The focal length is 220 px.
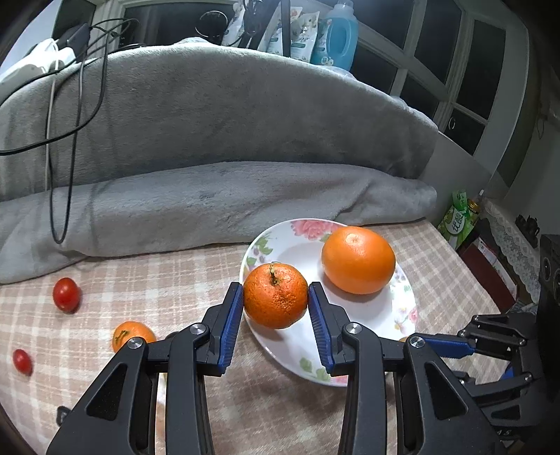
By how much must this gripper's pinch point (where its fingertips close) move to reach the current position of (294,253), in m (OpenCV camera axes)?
(0.020, -0.012, 0.095)

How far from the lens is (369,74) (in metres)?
0.938

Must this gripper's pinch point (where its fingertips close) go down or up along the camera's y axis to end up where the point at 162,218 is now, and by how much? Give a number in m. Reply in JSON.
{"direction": "up", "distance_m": 0.048}

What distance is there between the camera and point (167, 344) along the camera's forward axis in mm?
71

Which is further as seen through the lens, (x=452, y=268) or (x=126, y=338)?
(x=452, y=268)

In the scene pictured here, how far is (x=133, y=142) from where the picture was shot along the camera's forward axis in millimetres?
167

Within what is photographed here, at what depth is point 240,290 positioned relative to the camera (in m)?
0.113

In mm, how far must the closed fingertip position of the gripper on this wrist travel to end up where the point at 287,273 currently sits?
17

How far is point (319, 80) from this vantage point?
0.635ft

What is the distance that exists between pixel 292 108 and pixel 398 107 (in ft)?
0.599

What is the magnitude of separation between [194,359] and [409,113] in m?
0.397

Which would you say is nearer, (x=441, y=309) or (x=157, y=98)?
(x=157, y=98)

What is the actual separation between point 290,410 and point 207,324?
0.371ft

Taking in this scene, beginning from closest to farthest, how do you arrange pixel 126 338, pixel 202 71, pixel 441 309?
pixel 126 338 < pixel 202 71 < pixel 441 309

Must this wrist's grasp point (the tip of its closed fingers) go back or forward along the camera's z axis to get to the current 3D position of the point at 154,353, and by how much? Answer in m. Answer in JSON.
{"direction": "back", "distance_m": 0.065}

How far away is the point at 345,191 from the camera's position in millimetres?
280

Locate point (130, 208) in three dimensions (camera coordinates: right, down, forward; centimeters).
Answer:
(-13.4, -2.2, 16.6)

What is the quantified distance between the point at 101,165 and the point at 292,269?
0.218m

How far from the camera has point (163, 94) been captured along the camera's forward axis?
0.149 metres

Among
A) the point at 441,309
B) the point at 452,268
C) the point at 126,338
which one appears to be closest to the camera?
the point at 126,338

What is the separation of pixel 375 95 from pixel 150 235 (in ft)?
1.061

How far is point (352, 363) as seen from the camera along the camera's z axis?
0.212ft

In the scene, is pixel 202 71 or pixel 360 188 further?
pixel 360 188

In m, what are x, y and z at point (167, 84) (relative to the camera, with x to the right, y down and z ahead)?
(-0.099, -0.135, 0.144)

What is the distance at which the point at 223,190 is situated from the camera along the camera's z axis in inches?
8.18

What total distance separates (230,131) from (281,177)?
78 mm

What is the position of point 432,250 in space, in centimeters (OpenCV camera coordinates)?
(28.8, 3.3, 32.0)
